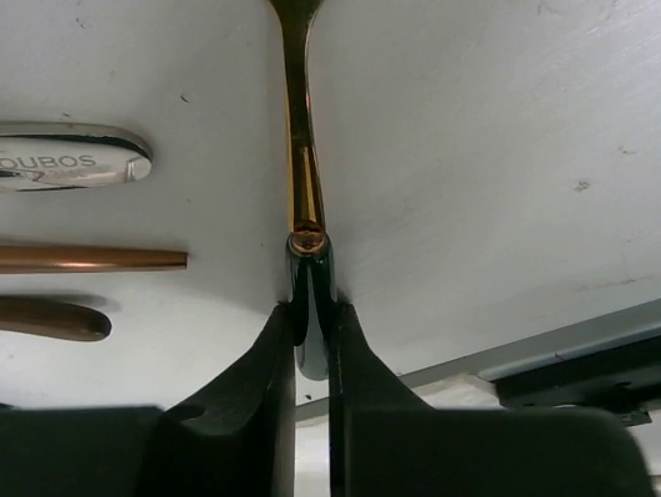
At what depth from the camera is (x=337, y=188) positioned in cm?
10.0

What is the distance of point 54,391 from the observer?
205mm

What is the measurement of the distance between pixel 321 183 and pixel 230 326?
7.3 cm

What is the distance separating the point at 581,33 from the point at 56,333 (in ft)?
0.478

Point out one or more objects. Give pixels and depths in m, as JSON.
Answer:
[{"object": "dark teal handle", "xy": [311, 282], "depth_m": 0.120}, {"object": "silver handle", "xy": [41, 160], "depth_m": 0.089}]

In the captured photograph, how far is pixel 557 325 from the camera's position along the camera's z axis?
0.162 metres

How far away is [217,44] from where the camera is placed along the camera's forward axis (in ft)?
0.236

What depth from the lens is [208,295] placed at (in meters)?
0.137

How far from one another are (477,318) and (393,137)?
8.5cm

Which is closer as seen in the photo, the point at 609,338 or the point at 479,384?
the point at 609,338

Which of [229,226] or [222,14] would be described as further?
[229,226]

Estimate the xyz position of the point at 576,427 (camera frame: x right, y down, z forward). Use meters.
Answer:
(0.016, 0.012, 0.032)

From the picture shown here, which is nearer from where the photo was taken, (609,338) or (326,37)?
(326,37)

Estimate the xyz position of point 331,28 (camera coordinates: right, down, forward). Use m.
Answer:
(0.000, -0.031, 0.070)

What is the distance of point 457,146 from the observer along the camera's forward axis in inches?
3.58

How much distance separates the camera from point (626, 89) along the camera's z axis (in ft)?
0.264

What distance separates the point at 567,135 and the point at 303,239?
0.183 feet

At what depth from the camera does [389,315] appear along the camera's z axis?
0.151 metres
